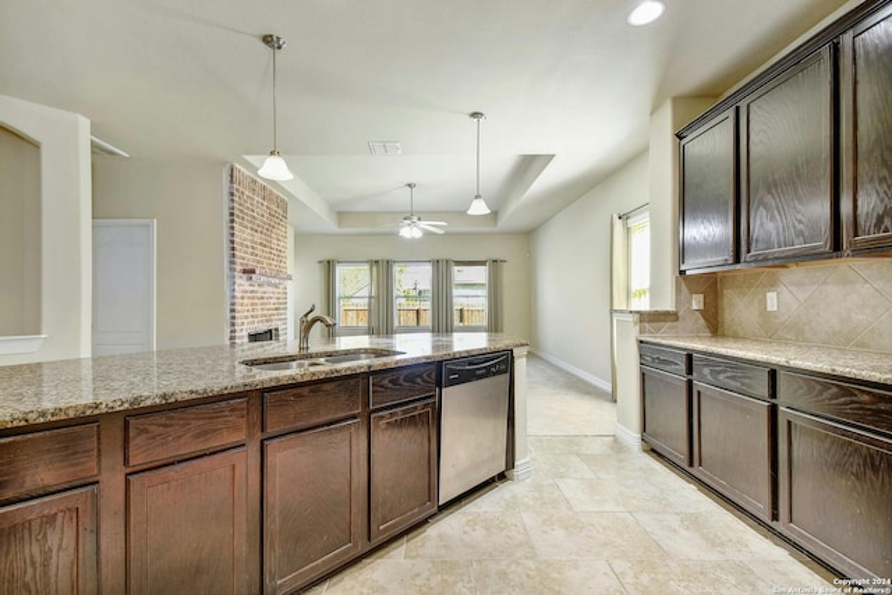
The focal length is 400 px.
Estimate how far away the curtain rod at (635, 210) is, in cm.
425.0
